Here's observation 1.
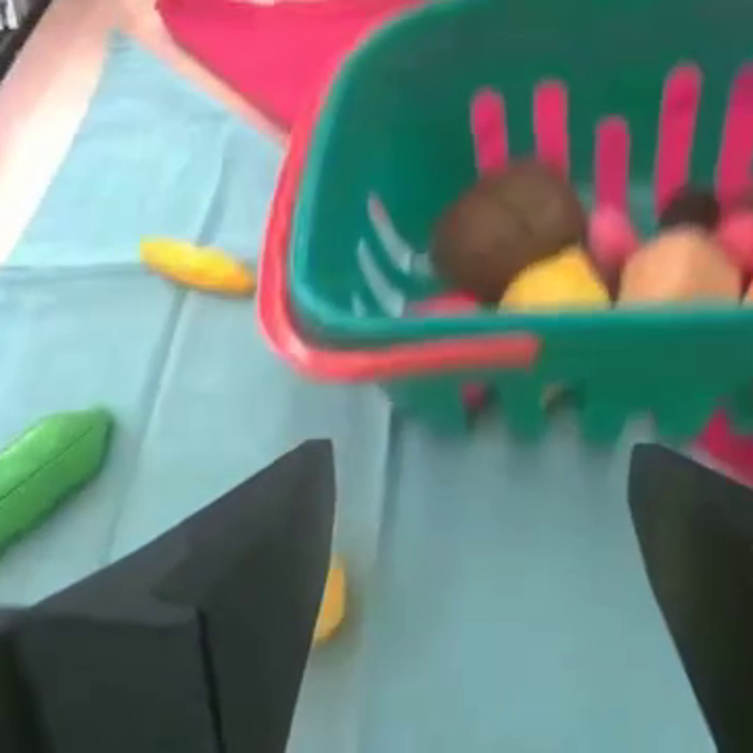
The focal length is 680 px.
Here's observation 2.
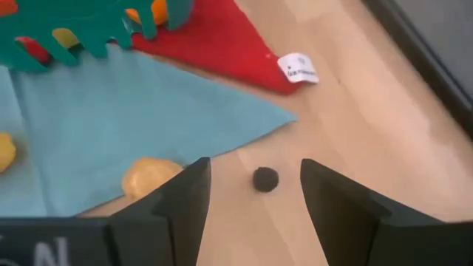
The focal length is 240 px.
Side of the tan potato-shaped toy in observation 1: right.
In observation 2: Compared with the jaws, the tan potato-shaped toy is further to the left in the image.
